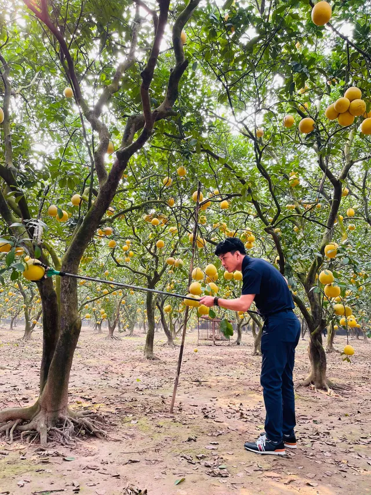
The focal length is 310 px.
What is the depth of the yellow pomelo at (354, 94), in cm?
226.0
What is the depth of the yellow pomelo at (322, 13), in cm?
212.7
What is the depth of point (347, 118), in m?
2.309
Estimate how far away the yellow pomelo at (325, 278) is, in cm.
345.3
